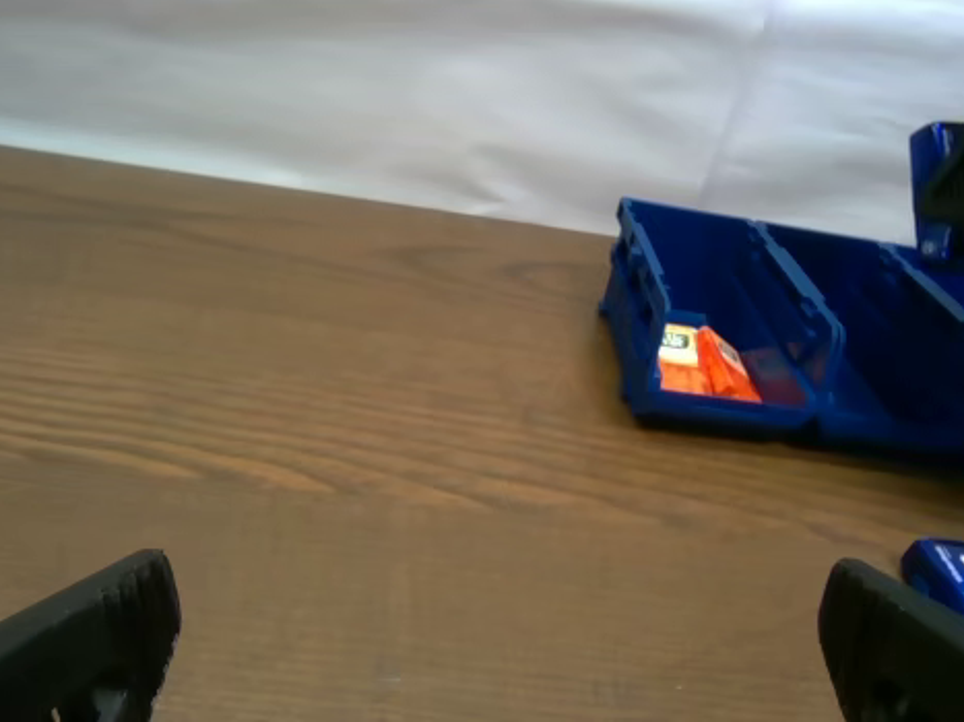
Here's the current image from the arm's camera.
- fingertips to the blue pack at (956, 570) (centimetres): 30.5
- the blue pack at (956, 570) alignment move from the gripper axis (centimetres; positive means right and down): (20.5, 15.0)
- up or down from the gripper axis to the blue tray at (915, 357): down
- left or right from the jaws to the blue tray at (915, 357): right
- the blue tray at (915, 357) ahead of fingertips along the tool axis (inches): 12.8
